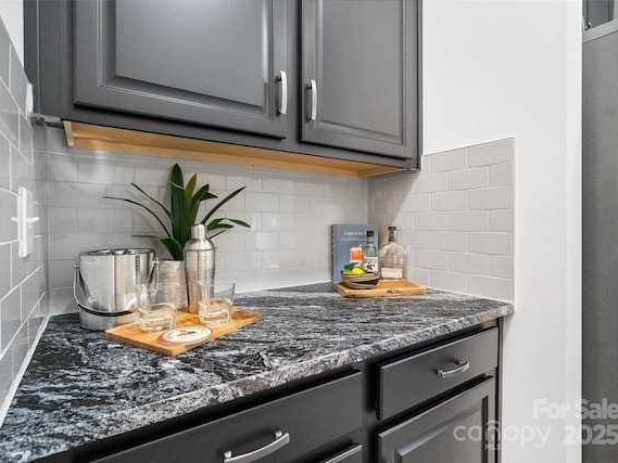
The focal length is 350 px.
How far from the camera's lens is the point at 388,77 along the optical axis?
1.36 meters

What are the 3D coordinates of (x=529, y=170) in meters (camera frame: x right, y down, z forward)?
(0.73, -0.20, 1.18)

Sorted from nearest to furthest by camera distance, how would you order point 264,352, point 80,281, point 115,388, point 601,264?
point 115,388 < point 264,352 < point 80,281 < point 601,264

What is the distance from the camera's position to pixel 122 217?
1.13 m

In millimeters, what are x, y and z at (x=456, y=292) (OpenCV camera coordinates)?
(577, 239, 1387)

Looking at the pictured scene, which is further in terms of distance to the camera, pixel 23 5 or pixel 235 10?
pixel 235 10

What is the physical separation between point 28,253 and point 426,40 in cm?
156

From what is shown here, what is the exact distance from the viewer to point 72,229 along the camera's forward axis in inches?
41.0

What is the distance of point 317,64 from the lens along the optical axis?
1.17 meters

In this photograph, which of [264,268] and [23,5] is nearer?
[23,5]

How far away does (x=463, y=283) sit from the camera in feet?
4.47

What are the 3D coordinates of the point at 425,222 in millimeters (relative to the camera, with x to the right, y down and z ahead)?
(491, -37, 1498)

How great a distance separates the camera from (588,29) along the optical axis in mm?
1190

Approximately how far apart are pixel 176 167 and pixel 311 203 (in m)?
0.64

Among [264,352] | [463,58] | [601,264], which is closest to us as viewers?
[264,352]

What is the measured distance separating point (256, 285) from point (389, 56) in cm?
105

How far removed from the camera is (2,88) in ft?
1.73

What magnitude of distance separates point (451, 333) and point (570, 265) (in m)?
0.44

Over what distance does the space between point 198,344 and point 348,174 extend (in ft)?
3.79

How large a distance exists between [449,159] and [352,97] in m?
0.47

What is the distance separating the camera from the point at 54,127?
1.01m

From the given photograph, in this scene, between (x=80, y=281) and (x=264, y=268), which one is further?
(x=264, y=268)

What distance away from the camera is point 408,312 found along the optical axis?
1.10 metres
